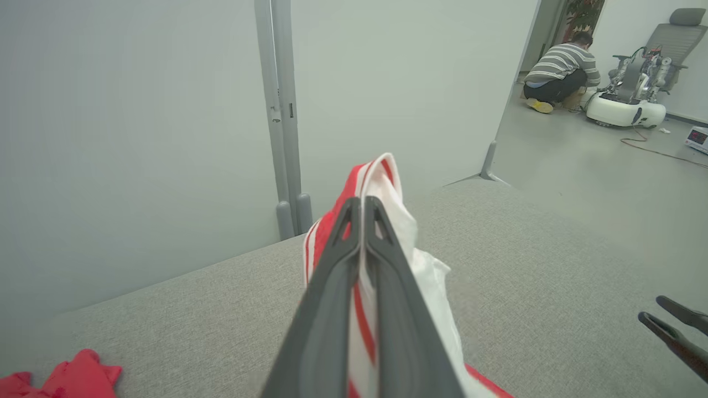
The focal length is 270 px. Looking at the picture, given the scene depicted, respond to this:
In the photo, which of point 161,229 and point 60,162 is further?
point 161,229

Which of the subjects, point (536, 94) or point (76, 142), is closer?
point (76, 142)

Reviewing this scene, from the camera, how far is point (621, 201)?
53.05 inches

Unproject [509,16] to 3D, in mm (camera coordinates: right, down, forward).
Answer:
(476, -540, 810)

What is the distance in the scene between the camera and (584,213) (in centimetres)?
127.2

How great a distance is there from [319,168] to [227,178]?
9.00 inches

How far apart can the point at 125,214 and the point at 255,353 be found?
43.0 centimetres

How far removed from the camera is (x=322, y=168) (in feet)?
2.379

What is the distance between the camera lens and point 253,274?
355 millimetres

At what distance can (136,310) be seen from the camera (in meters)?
0.302

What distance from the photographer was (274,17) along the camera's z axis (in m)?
0.491

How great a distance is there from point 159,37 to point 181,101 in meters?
0.102

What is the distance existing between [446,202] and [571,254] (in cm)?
21.8

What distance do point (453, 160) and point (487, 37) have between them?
16.26 inches

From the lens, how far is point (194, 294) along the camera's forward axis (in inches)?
12.77

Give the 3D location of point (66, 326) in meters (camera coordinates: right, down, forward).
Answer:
(-0.320, 0.149, 0.279)

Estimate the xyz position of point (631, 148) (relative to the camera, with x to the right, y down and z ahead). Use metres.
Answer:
(2.027, -0.324, 1.898)

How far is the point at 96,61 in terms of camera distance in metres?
0.375

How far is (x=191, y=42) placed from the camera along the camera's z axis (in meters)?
0.432

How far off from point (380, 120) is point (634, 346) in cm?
64.4

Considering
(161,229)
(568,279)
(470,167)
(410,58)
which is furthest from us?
(470,167)

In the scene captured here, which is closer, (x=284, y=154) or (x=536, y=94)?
(x=284, y=154)

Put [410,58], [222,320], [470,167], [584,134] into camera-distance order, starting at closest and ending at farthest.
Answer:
1. [222,320]
2. [410,58]
3. [470,167]
4. [584,134]
